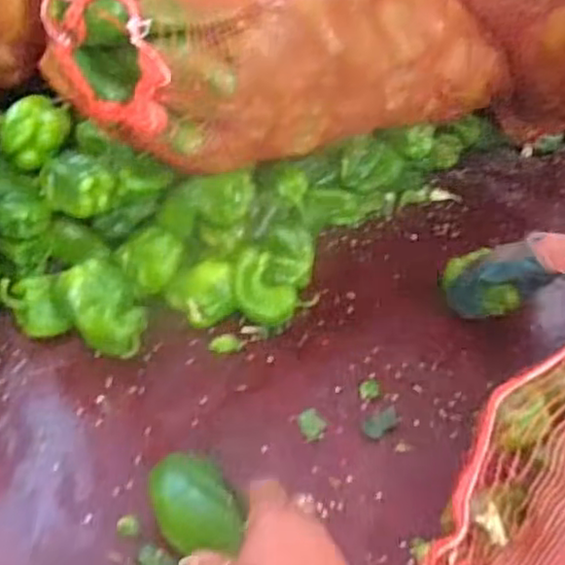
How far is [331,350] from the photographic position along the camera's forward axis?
0.913m

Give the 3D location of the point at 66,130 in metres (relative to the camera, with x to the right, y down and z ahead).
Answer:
(-0.302, -0.212, 0.938)

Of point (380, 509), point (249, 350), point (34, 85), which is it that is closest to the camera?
point (380, 509)

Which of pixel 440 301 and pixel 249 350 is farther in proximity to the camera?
pixel 440 301

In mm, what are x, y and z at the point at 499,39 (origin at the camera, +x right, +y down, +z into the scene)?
(340, -382, 1072)

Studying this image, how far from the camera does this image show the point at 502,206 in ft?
4.128

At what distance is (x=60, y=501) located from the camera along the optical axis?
26.99 inches

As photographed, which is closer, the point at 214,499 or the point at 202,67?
the point at 214,499

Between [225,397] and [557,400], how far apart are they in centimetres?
37.0

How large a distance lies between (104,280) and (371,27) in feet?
1.630

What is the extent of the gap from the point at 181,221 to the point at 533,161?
0.878m

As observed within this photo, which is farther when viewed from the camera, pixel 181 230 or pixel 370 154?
pixel 370 154

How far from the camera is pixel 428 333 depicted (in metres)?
0.964

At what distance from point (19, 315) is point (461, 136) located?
3.034 feet

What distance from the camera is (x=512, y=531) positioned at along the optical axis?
622 millimetres

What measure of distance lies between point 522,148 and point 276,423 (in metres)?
0.926

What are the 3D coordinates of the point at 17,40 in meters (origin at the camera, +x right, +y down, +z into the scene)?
(-0.381, -0.348, 0.956)

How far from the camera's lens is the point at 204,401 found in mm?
824

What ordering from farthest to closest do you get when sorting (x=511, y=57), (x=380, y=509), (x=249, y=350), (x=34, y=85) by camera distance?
(x=511, y=57) → (x=34, y=85) → (x=249, y=350) → (x=380, y=509)

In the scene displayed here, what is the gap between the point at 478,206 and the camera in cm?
125.4

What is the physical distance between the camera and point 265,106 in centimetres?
81.3

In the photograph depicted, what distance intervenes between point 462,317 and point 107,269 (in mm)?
504

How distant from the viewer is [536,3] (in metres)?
0.990
